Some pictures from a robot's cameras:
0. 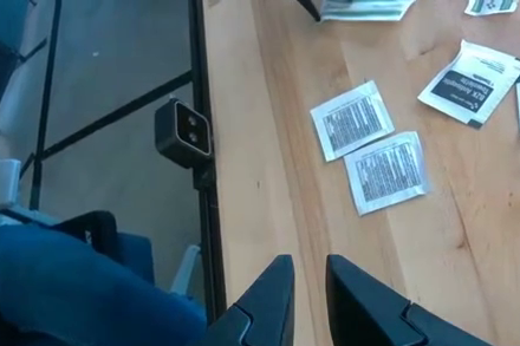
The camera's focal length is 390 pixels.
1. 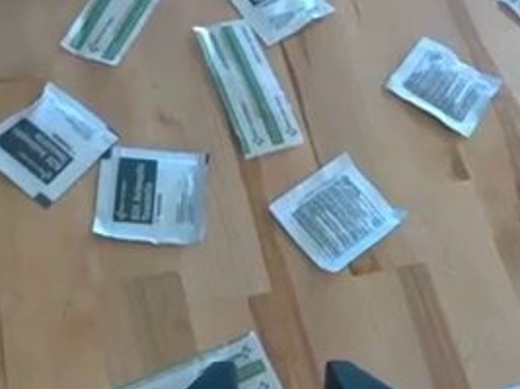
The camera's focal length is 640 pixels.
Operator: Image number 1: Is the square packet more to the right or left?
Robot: left
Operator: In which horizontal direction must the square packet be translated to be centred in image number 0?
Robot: left
